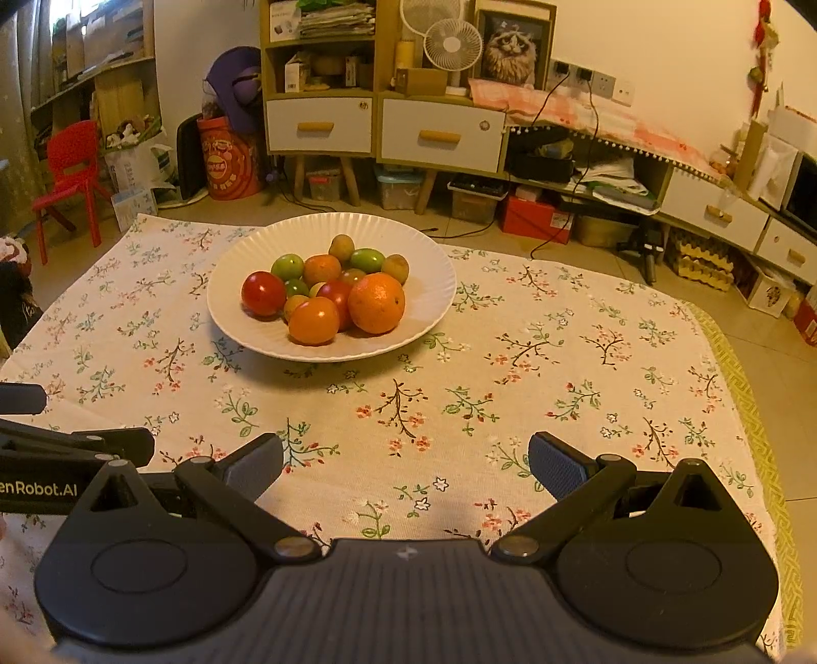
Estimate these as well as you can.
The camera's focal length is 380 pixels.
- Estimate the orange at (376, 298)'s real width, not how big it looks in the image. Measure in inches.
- The orange at (376, 298) measures 1.5 in across.
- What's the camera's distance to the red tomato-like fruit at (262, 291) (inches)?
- The distance from the camera to the red tomato-like fruit at (262, 291) is 10.5 in.
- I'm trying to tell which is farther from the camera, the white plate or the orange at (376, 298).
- Between the white plate and the orange at (376, 298), the greater distance from the camera belongs to the white plate.
